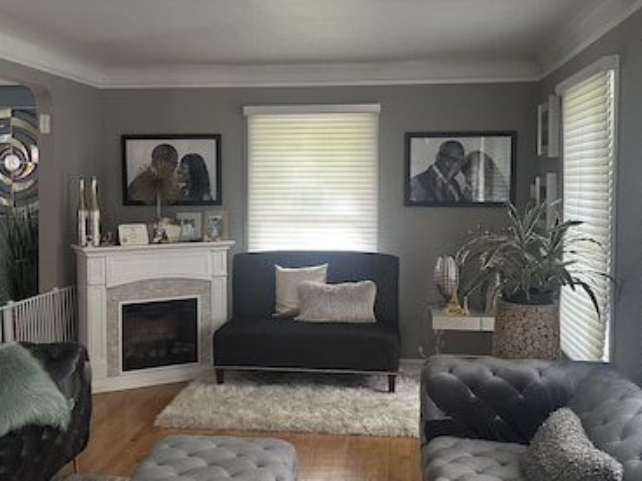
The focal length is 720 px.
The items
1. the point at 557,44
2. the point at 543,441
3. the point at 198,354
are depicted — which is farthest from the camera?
the point at 198,354

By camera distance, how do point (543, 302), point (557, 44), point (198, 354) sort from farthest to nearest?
point (198, 354) > point (557, 44) > point (543, 302)

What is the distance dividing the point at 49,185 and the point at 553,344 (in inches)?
142

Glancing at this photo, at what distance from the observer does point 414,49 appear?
16.8 ft

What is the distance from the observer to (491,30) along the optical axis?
4.49 meters

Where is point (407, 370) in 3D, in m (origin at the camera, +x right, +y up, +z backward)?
(0.70, -1.05, -5.96)

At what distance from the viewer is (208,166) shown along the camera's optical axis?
6.03 meters

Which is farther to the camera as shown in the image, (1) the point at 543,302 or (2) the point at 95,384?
(2) the point at 95,384

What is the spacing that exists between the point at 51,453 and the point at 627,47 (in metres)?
3.25

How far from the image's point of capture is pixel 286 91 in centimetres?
597

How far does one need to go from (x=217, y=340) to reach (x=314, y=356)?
28.8 inches

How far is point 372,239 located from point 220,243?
4.15 ft

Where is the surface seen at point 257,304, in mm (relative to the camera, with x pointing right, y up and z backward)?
(-521, -513, -5858)

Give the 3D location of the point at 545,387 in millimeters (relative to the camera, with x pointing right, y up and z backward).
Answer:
(981, -644, -3238)

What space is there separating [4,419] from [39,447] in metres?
0.21

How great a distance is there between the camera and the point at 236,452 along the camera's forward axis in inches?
123

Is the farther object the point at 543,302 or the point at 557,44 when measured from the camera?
the point at 557,44

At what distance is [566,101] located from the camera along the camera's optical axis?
450cm

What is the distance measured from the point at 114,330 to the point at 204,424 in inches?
47.9

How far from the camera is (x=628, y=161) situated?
129 inches

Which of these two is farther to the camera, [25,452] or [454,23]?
[454,23]

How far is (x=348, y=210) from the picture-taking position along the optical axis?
606cm

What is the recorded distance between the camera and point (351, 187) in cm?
603
